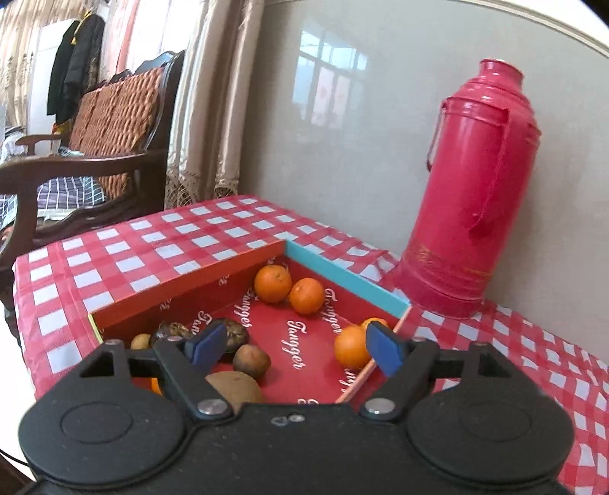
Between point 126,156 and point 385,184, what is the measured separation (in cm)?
63.9

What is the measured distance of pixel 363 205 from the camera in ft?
1.787

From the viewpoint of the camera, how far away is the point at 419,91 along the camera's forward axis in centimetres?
41.1

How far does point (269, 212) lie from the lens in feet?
1.877

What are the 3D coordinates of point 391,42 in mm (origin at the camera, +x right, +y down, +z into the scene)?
(179, -415, 406)

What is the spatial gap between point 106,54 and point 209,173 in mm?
1626

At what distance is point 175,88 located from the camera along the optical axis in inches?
25.29

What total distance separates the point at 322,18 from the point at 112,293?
66.6 cm

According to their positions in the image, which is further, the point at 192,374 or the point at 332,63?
the point at 332,63

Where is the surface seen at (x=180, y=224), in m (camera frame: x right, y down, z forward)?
(-0.200, -0.058, 0.453)

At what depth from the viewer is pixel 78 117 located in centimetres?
133.7

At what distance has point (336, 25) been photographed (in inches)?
17.88

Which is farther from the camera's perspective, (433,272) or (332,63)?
(332,63)

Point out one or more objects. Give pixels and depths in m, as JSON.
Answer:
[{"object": "shallow red box", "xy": [182, 283], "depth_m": 0.239}, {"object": "orange", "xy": [352, 346], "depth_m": 0.234}, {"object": "tall pink thermos", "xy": [472, 190], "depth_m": 0.283}, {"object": "red-checked table", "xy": [114, 262], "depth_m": 0.322}, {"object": "kiwi", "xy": [236, 388], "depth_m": 0.167}]

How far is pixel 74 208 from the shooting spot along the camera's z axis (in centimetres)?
66.1

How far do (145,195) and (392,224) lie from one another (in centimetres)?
66.0

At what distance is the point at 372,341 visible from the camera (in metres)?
0.122

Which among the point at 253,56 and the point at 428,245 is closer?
the point at 428,245
